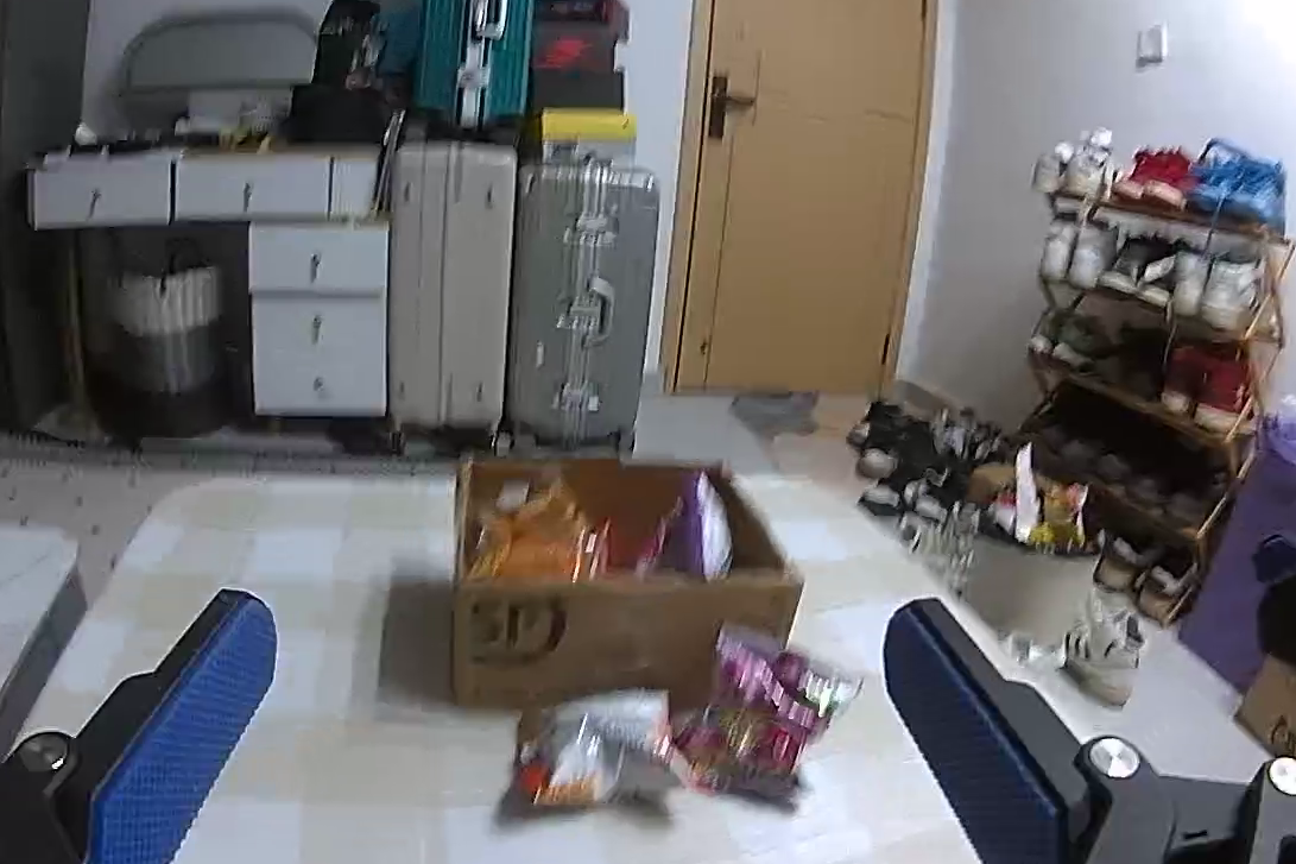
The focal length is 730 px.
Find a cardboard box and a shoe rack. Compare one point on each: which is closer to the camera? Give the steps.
Cardboard box: pixel (529, 641), depth ≈ 47.5 cm
Shoe rack: pixel (1063, 399), depth ≈ 217.7 cm
Comparison: 47.5 < 217.7
Closer: cardboard box
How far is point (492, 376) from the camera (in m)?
2.337
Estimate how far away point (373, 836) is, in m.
0.341
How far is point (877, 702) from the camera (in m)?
0.478
